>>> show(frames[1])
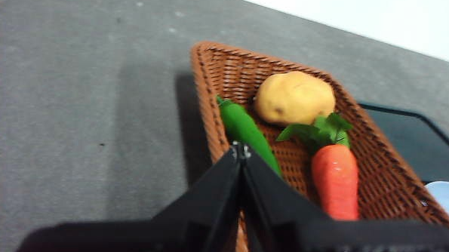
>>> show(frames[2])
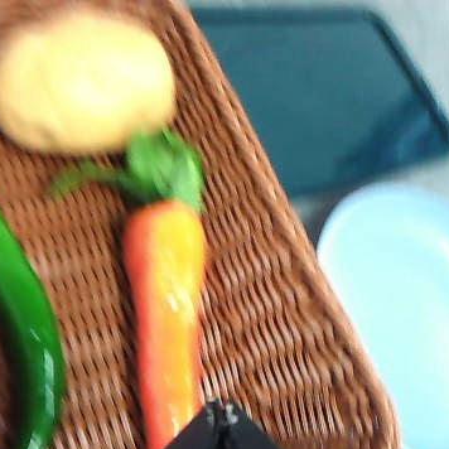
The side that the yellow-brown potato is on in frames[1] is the right.
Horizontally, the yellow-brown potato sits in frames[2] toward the left.
